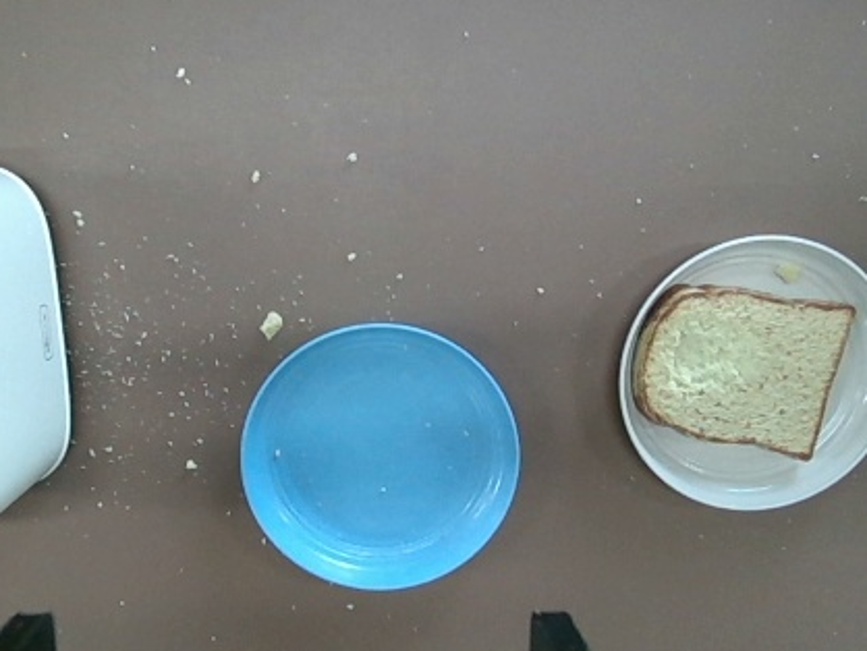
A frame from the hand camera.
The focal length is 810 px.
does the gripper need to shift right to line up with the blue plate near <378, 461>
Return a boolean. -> true
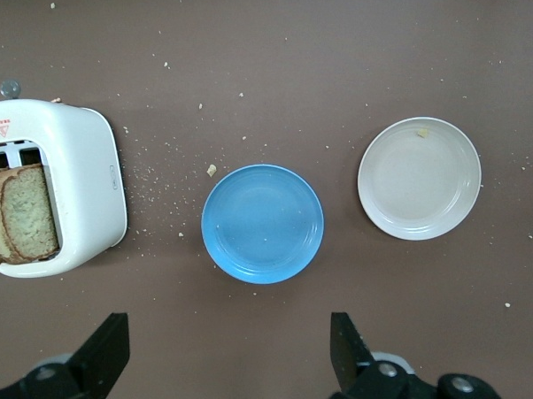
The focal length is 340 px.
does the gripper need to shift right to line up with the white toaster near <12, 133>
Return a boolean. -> false
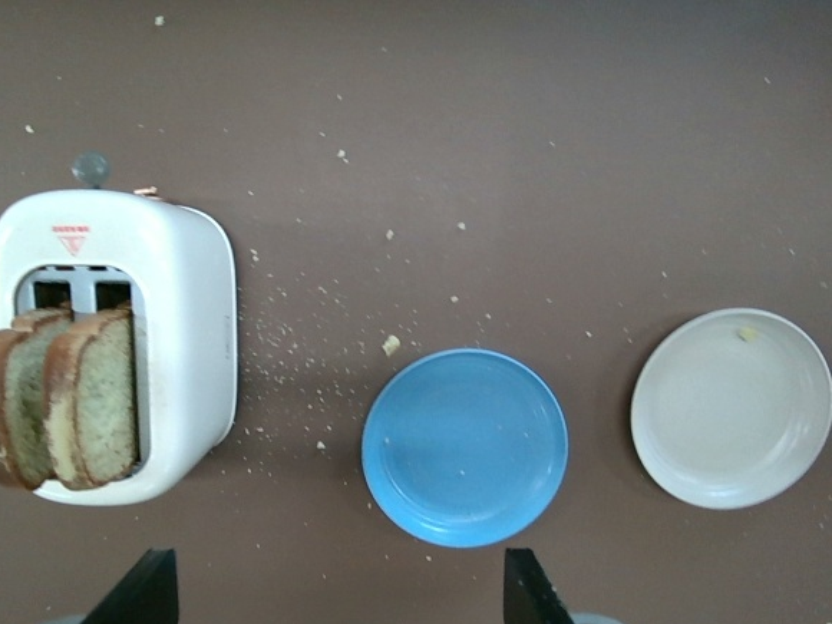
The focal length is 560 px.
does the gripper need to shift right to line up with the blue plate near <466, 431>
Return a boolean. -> true
